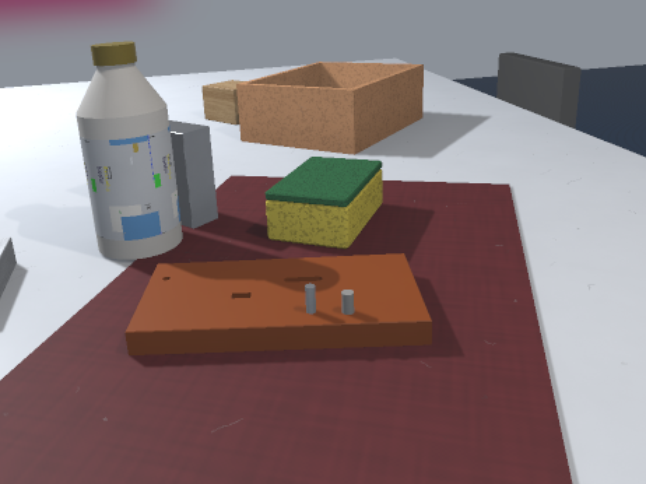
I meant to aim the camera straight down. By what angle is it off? 66°
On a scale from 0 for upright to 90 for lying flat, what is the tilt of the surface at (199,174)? 0°
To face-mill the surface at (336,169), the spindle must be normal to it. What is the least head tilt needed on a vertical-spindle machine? 0°
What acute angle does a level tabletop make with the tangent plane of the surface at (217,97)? 90°
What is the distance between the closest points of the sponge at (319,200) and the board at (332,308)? 39 mm
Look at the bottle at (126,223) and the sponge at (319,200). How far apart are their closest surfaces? 67 mm
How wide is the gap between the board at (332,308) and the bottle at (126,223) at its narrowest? 45 mm
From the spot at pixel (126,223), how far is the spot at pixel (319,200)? 137 mm
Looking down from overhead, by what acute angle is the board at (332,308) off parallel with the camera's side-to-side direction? 3°
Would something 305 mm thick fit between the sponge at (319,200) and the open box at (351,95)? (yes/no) no
